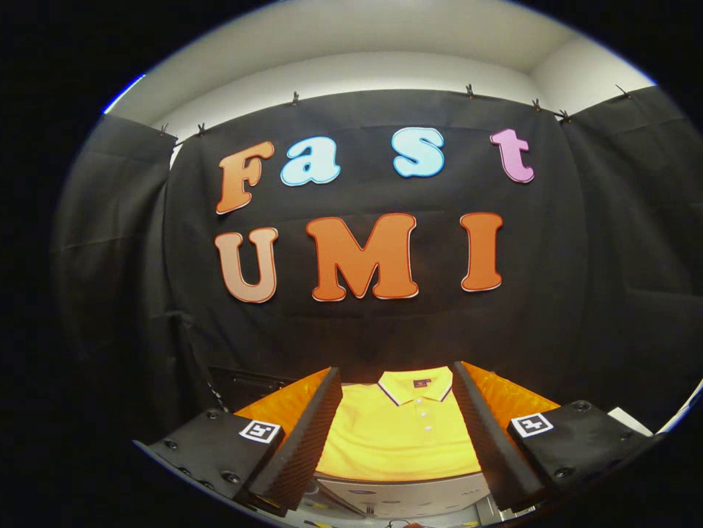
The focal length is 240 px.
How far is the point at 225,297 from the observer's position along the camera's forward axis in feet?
3.091

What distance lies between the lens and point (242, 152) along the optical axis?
89.1 cm

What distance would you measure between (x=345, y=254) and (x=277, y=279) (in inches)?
11.00

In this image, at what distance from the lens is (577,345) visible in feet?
2.264

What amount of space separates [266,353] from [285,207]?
684 mm

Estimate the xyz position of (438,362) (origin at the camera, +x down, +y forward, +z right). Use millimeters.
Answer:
(438, 808, 321)

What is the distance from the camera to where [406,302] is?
0.812 metres

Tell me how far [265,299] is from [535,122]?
59.94 inches

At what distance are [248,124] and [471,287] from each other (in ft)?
4.231

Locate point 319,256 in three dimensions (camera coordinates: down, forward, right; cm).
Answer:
(-3.1, 83.5, -11.2)

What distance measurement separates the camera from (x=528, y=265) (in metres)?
0.730

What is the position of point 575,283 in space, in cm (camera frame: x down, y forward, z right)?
(8.5, 68.4, 94.1)

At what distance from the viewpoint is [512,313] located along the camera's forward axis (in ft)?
2.464

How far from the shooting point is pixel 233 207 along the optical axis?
0.897m

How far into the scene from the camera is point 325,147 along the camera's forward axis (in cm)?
83.4

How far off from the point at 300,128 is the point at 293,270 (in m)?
0.679

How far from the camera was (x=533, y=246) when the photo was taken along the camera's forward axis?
72.2cm

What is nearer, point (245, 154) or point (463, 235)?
point (463, 235)

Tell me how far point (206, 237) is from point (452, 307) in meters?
1.073

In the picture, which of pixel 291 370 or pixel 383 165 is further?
pixel 291 370

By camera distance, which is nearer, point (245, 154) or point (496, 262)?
point (496, 262)
